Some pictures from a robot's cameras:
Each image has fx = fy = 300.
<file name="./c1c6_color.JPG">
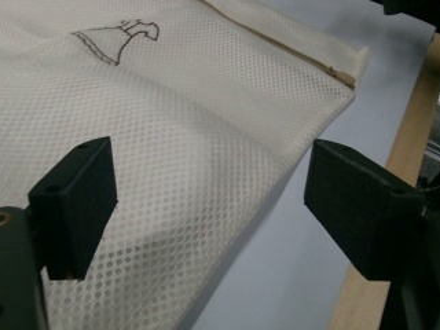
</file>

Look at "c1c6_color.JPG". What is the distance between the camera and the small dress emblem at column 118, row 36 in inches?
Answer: 10.2 inches
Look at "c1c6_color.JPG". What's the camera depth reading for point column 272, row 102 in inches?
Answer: 10.4 inches
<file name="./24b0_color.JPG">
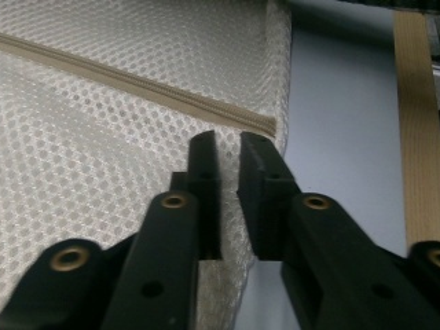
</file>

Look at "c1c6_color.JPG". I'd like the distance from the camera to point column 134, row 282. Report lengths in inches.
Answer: 5.4 inches
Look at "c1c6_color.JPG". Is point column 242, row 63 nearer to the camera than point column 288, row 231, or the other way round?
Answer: point column 288, row 231
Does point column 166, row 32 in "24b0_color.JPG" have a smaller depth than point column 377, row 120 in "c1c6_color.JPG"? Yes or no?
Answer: yes
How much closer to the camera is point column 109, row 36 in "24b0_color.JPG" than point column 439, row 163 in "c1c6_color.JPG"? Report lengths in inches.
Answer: 45.2 inches
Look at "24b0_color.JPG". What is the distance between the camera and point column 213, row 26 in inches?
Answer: 5.9 inches
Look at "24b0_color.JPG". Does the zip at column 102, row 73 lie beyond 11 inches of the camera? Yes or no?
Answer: no
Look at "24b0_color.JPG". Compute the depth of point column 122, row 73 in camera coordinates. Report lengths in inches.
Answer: 4.9 inches
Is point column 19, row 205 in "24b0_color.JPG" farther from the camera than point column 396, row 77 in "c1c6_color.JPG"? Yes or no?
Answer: no
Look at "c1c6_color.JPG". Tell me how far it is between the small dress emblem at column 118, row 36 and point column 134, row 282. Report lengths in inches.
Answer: 8.5 inches
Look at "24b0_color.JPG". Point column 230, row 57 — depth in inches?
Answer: 5.5 inches
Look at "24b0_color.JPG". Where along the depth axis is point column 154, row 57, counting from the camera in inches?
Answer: 5.3 inches
